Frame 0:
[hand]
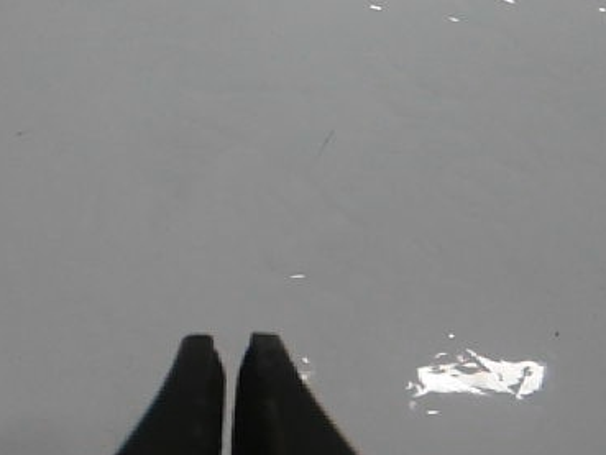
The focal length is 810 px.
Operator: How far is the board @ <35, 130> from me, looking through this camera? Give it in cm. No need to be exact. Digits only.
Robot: 28
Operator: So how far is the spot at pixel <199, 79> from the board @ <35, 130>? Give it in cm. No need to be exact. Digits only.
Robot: 6
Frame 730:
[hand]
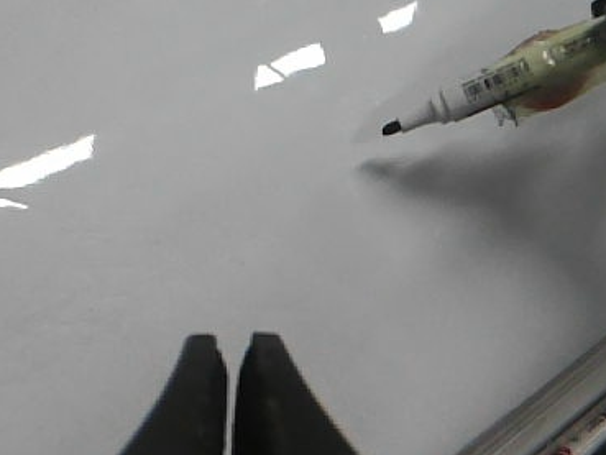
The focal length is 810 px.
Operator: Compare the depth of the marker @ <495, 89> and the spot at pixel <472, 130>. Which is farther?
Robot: spot at pixel <472, 130>
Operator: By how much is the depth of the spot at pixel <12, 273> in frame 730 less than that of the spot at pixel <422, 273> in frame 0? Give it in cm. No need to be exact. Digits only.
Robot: 4
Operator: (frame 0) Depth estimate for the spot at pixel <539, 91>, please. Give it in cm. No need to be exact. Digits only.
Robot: 30
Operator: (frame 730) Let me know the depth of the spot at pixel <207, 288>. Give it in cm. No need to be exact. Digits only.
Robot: 27
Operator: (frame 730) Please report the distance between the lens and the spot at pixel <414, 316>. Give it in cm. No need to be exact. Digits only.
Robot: 32
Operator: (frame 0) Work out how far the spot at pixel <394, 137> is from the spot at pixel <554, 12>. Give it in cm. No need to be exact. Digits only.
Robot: 8
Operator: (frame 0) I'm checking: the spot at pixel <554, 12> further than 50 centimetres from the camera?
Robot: no
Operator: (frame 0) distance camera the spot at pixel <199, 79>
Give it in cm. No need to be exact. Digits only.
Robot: 29
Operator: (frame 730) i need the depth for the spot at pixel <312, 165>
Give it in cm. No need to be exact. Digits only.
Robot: 30
